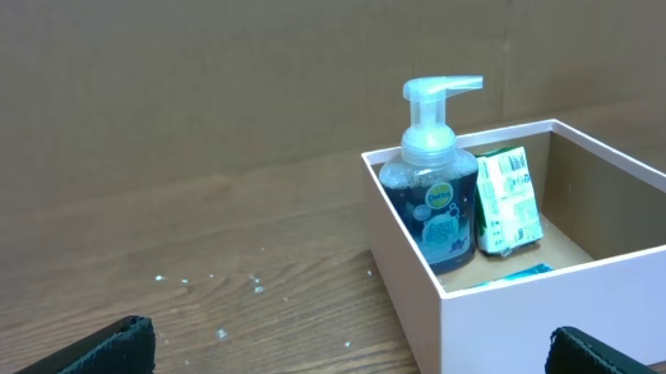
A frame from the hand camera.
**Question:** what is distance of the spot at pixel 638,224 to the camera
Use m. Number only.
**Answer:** 0.294

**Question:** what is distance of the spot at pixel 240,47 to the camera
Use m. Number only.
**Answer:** 0.546

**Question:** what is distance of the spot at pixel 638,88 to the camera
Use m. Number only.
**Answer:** 0.676

